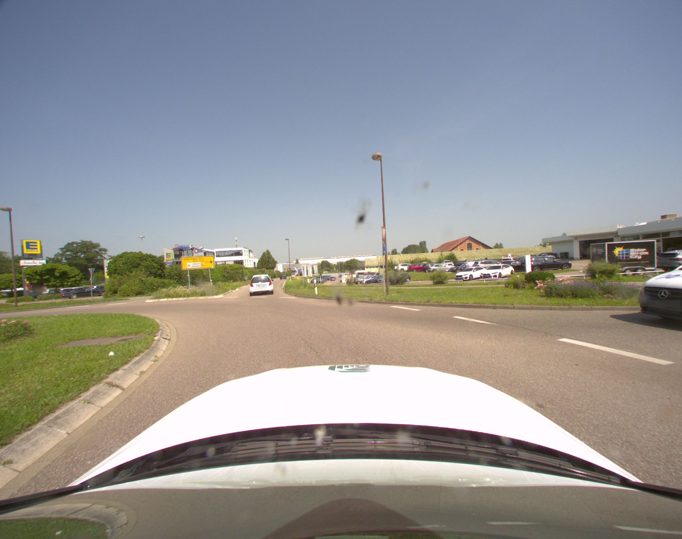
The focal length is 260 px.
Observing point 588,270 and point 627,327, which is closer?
point 627,327

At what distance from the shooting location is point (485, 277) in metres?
26.8

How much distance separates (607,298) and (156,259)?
139ft

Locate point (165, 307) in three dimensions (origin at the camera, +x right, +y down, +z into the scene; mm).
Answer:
(-10554, 2267, 14949)

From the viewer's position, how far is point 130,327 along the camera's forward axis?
7.33m

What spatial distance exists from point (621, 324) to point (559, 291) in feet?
14.5

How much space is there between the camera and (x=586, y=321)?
6418 millimetres

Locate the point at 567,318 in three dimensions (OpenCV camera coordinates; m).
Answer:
(5.85, 1.32, 6.74)

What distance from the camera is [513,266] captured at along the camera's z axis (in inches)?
1116

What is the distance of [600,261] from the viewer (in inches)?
661

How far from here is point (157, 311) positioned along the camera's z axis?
12.9 metres

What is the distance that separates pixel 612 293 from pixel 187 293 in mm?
26016

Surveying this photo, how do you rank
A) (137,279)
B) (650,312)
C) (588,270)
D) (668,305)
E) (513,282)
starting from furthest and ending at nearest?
(137,279) → (588,270) → (513,282) → (650,312) → (668,305)

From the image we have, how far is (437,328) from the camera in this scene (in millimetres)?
6392

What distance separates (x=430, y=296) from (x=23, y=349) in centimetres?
1309

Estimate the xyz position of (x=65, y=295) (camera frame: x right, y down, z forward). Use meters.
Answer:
(-37.47, 3.65, 34.09)

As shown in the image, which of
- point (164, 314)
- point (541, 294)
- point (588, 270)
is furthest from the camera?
point (588, 270)

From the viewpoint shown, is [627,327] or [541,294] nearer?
[627,327]

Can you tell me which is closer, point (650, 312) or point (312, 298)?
point (650, 312)

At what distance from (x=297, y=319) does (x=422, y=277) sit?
34282 millimetres

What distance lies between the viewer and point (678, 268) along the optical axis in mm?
6276

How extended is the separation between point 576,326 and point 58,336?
1279cm

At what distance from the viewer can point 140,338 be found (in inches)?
233
